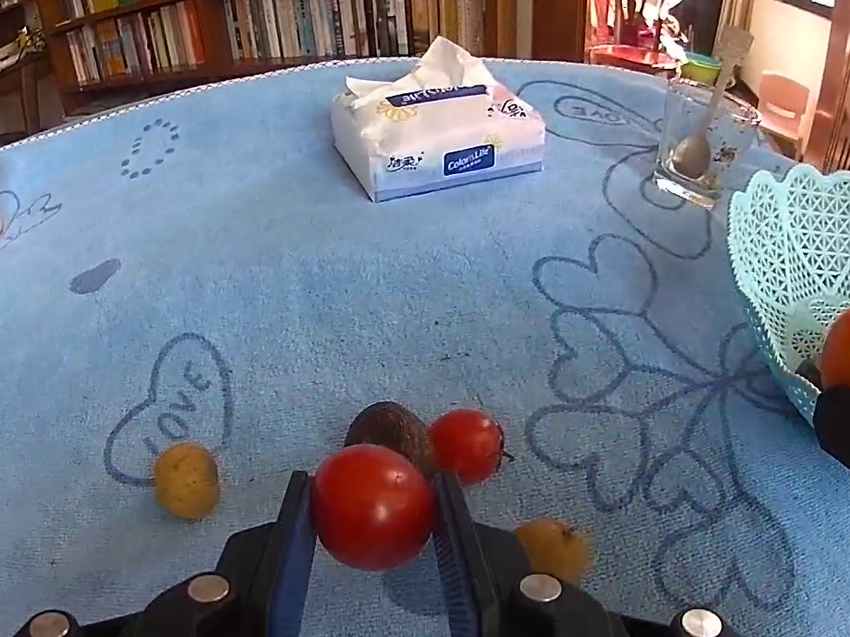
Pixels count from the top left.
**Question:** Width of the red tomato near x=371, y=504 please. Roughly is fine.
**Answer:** around 26mm

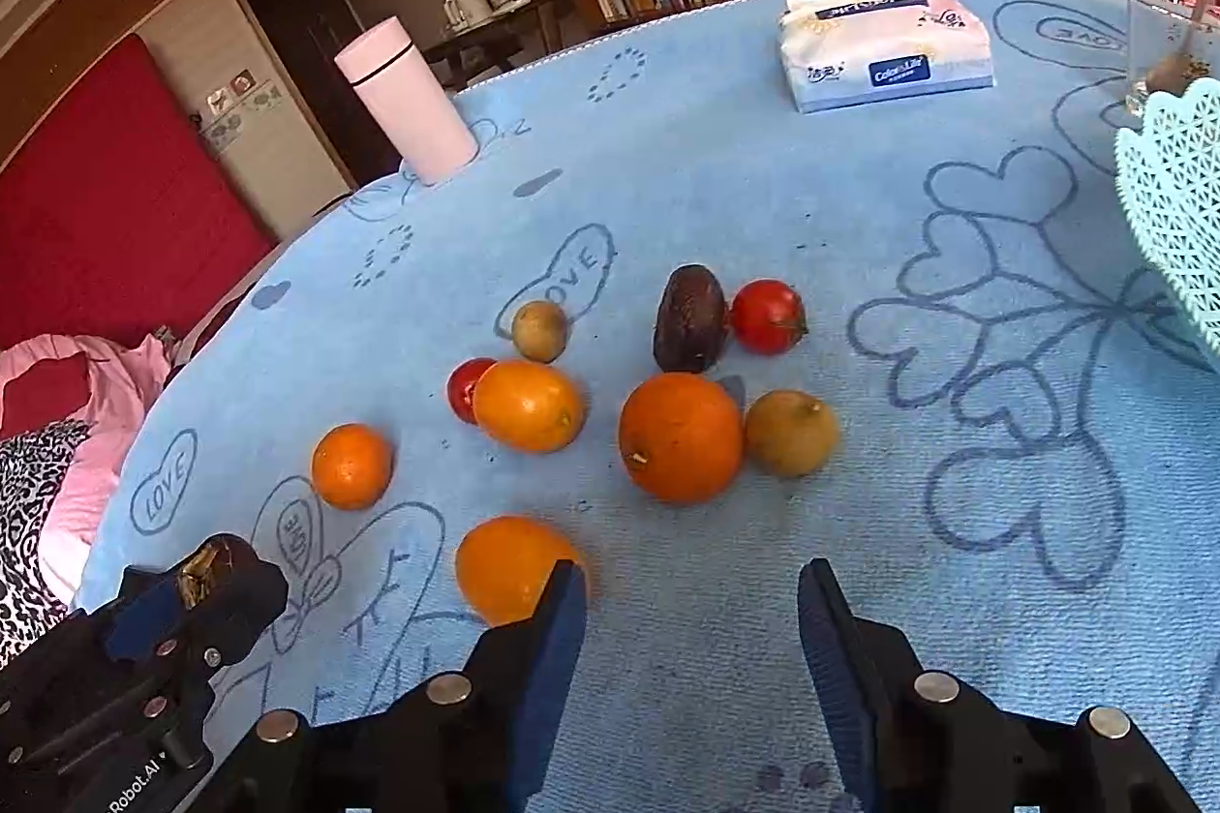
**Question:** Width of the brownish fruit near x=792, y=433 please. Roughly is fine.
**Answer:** around 27mm

